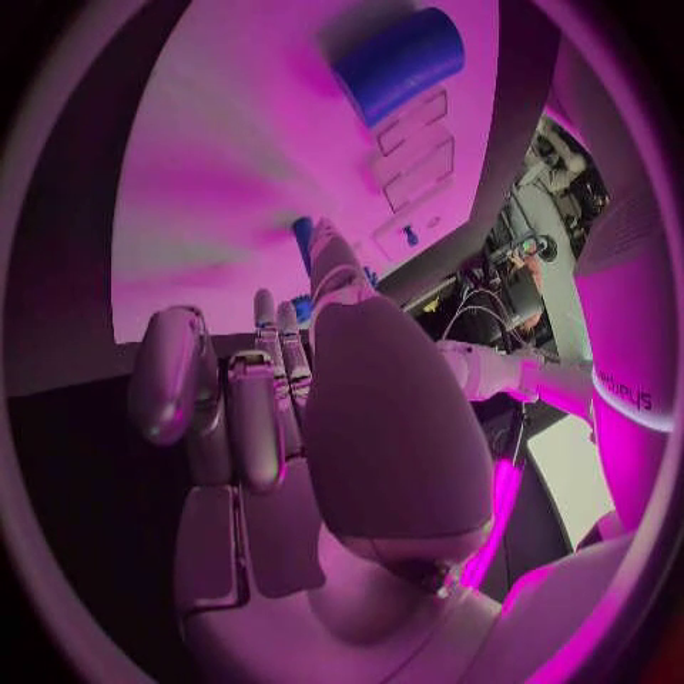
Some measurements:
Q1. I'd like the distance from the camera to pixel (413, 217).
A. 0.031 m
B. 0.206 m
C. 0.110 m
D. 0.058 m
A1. B. 0.206 m

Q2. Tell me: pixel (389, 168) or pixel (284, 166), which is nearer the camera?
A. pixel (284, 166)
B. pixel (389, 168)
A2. A. pixel (284, 166)

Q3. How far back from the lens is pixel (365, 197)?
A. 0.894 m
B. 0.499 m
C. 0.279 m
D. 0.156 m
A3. D. 0.156 m

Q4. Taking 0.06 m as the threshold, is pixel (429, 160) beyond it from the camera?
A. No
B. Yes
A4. B. Yes

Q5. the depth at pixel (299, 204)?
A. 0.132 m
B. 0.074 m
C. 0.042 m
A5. A. 0.132 m

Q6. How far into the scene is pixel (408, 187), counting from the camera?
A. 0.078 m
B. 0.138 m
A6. B. 0.138 m

